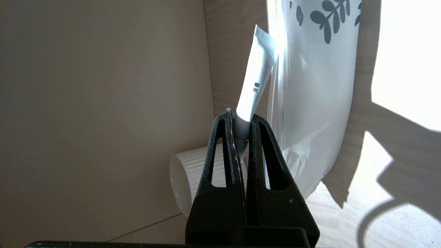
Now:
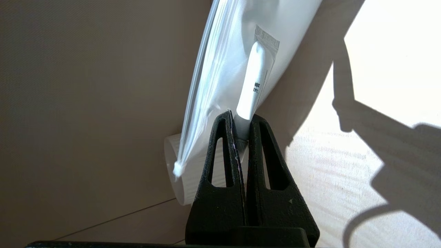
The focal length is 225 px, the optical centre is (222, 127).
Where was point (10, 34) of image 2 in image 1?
[45, 68]
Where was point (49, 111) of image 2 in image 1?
[70, 133]
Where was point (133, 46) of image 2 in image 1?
[144, 77]
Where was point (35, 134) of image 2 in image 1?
[55, 154]
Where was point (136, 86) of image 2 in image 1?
[145, 111]
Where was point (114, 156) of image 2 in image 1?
[123, 174]
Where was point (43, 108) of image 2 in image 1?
[64, 130]
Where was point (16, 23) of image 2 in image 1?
[50, 60]
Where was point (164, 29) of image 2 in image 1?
[169, 64]
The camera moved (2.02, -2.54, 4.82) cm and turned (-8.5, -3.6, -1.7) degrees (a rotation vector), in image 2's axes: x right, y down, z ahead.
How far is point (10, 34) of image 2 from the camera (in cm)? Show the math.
In image 1: (45, 68)
Lens distortion: small
With the camera's turn undone = (45, 68) rotated by (8.5, 3.6, 1.7) degrees = (61, 29)
Shift in x = 61 − 10 = 51 px
Pixels from centre = 61 − 222 = -161 px
Depth = (focal length × move right − pixels from centre × move ahead) ÷ shift = (225 × 2.02 − (-161) × 4.82) ÷ 51 = (454.5 − (-776.02)) ÷ 51 = 1230.52 ÷ 51 = 24.1 cm
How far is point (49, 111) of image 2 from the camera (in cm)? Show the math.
In image 1: (70, 133)
Lens distortion: small
With the camera's turn undone = (70, 133) rotated by (8.5, 3.6, 1.7) degrees = (89, 96)
Shift in x = 89 − 49 = 40 px
Pixels from centre = 89 − 222 = -133 px
Depth = (focal length × move right − pixels from centre × move ahead) ÷ shift = (225 × 2.02 − (-133) × 4.82) ÷ 40 = (454.5 − (-641.06)) ÷ 40 = 1095.56 ÷ 40 = 27.4 cm
